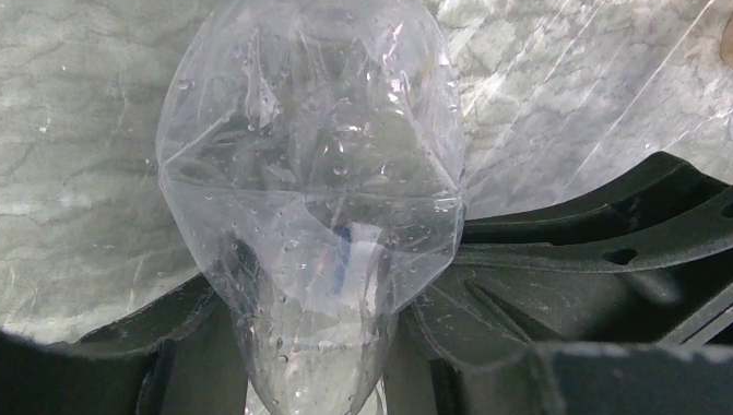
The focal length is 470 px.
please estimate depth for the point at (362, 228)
Looks like 10.4 cm.
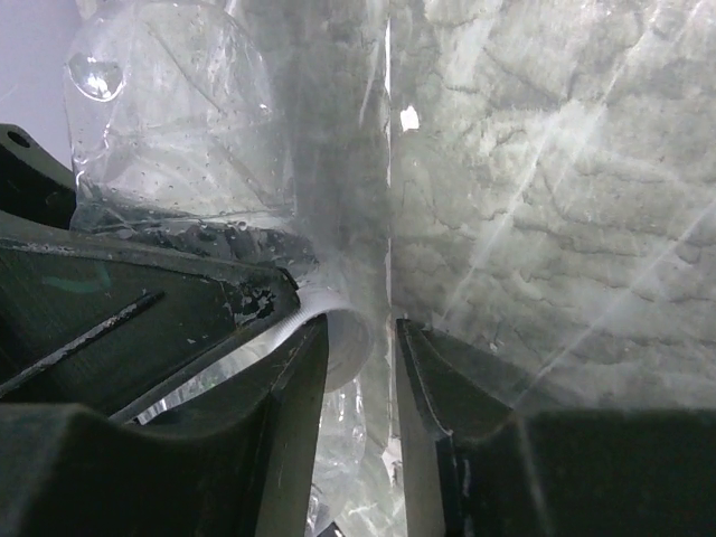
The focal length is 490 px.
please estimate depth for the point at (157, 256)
Looks like 12.8 cm.
